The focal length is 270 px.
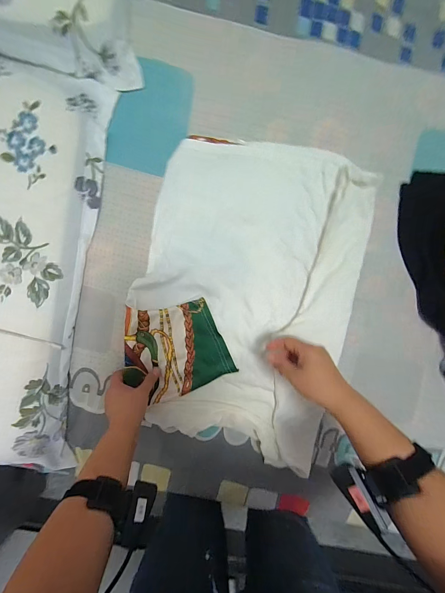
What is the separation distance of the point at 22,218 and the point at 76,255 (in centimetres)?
9.6

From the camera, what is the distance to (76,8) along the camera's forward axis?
16.81 inches

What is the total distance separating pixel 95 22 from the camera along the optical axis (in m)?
0.44

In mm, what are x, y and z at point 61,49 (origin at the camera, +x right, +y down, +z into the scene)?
(-272, -417, 454)

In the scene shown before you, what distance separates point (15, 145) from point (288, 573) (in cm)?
87.2

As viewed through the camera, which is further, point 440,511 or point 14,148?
point 14,148

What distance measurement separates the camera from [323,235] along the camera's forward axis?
1.648 feet

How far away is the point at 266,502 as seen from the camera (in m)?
0.55

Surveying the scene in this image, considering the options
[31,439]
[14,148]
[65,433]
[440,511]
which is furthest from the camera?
[65,433]

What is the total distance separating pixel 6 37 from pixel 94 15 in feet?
0.50

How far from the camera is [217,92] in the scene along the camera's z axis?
1.608 ft

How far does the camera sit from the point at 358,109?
490 mm

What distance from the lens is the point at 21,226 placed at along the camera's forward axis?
44.6cm

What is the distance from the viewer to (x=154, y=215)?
1.624 ft

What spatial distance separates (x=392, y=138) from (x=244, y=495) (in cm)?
75.4

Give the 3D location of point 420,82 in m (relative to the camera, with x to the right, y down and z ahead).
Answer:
(0.365, -0.395, 0.496)

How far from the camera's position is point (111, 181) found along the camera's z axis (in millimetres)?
500

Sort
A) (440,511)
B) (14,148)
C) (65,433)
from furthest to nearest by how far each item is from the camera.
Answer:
(65,433), (14,148), (440,511)

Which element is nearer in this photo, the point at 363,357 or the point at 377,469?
the point at 377,469

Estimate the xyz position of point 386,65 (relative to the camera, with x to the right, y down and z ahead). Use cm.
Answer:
(29.6, -41.7, 48.5)

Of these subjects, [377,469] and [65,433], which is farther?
[65,433]

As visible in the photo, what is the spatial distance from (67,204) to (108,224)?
7.1 centimetres

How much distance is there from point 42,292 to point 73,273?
0.191 feet
